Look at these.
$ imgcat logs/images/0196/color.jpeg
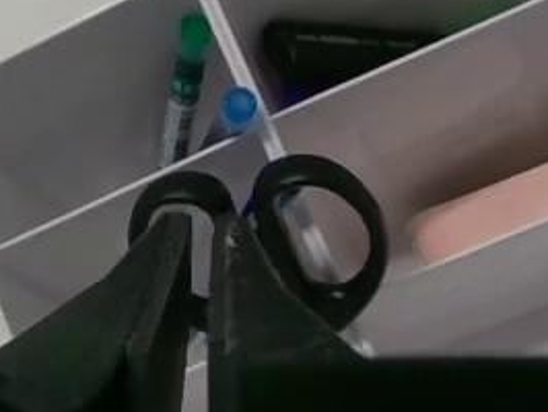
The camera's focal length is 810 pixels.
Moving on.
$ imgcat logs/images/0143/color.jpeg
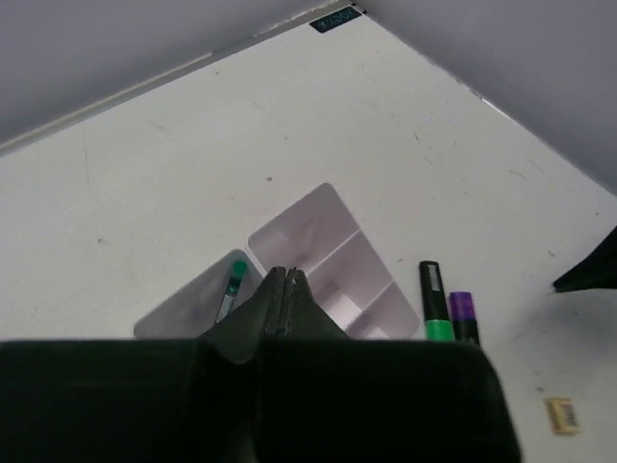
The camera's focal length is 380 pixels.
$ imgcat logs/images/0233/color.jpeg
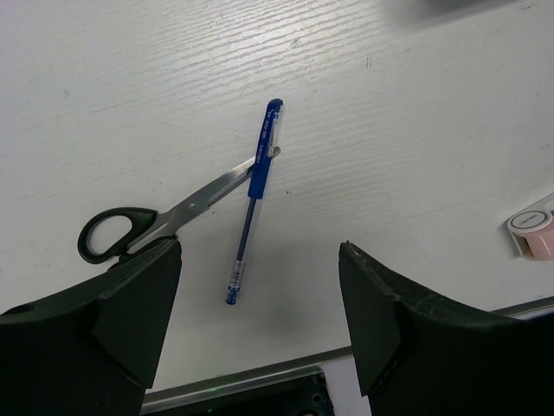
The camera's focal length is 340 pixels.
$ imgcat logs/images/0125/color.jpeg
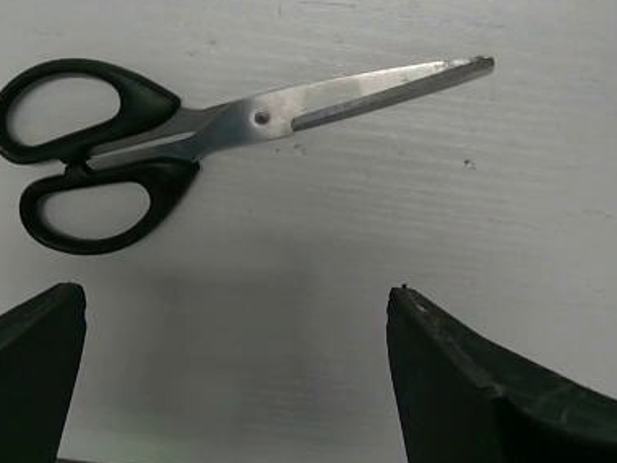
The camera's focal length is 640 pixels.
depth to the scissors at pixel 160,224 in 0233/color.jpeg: 24.1cm
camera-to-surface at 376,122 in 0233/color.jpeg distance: 22.6cm
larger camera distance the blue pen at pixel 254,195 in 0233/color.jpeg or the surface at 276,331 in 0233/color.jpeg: the surface at 276,331 in 0233/color.jpeg
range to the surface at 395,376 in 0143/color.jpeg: 3.2cm
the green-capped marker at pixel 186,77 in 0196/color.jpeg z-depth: 25.5cm
